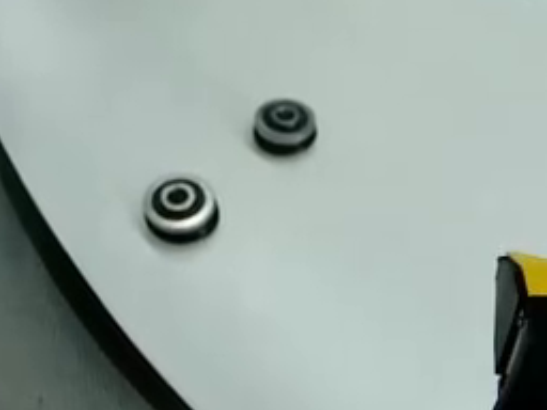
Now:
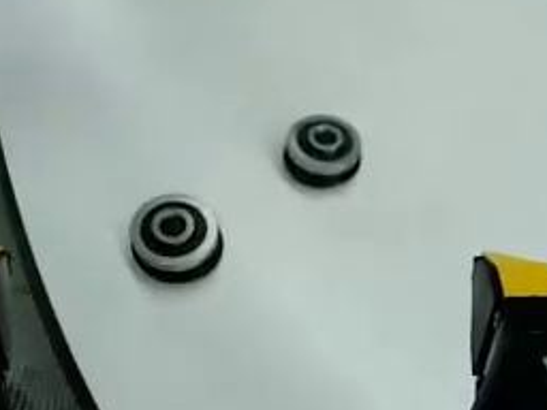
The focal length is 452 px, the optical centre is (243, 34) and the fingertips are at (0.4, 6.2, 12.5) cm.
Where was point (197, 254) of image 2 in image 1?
[199, 217]
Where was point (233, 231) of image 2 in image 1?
[224, 197]
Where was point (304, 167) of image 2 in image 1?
[270, 140]
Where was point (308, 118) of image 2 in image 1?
[270, 102]
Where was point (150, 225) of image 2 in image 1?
[159, 198]
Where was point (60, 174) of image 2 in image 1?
[62, 164]
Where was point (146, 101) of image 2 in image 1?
[128, 104]
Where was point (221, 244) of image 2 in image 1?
[217, 208]
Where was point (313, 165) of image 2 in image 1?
[277, 137]
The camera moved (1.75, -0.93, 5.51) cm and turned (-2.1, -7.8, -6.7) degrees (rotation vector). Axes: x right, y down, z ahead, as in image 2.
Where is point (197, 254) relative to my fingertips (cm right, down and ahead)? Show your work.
Same point in image 1: (199, 217)
Lens distortion: too large to triangulate
Depth by eye ≈ 18.6 cm
Right of the camera ≈ -2.1 cm
Down from the camera ≈ 9.9 cm
From the fingertips = (right, down, depth) - fingertips = (-2.1, 9.9, 18.6) - (0.4, 6.2, 12.5) = (-2.5, 3.7, 6.1) cm
If I closed now, would that point be between the fingertips? no
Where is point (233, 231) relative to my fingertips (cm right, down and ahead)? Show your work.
Same point in image 1: (224, 197)
Lens distortion: too large to triangulate
Depth by eye ≈ 21.4 cm
Right of the camera ≈ -0.5 cm
Down from the camera ≈ 10.0 cm
From the fingertips = (right, down, depth) - fingertips = (-0.5, 10.0, 21.4) - (0.4, 6.2, 12.5) = (-0.9, 3.8, 8.9) cm
If I closed now, would that point be between the fingertips? no
